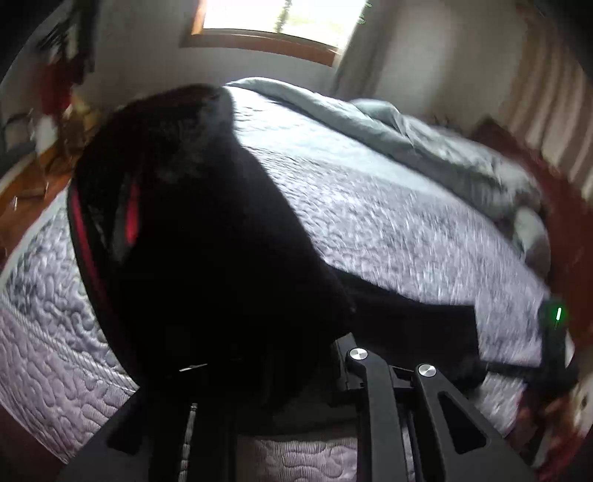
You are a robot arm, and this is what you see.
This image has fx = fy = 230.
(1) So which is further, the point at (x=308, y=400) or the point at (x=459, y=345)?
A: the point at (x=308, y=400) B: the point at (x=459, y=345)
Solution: B
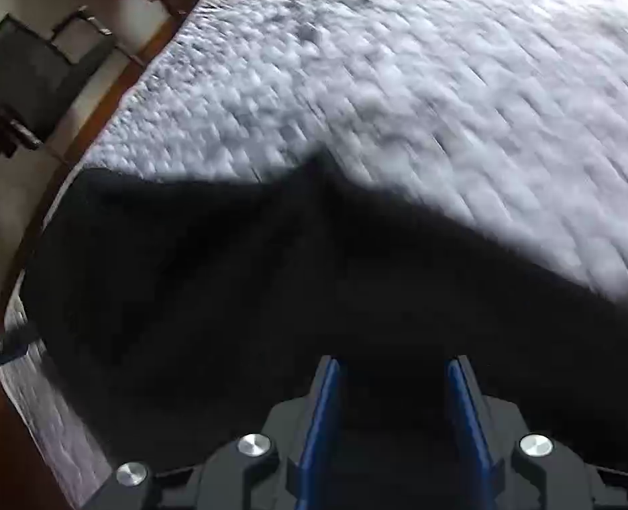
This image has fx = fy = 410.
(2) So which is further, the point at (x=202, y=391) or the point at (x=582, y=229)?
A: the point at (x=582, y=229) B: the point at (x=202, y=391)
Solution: B
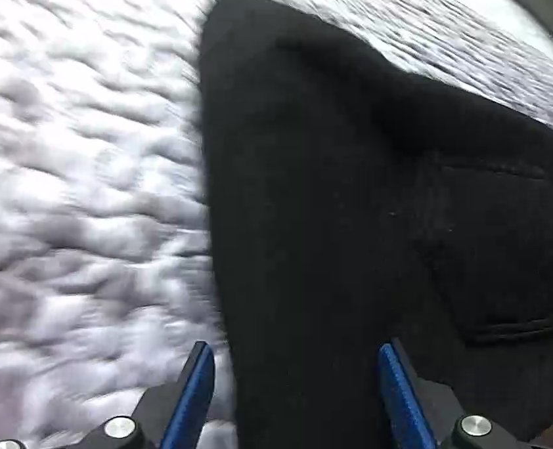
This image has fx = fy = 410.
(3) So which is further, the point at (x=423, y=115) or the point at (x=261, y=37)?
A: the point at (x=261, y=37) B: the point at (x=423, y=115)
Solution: B
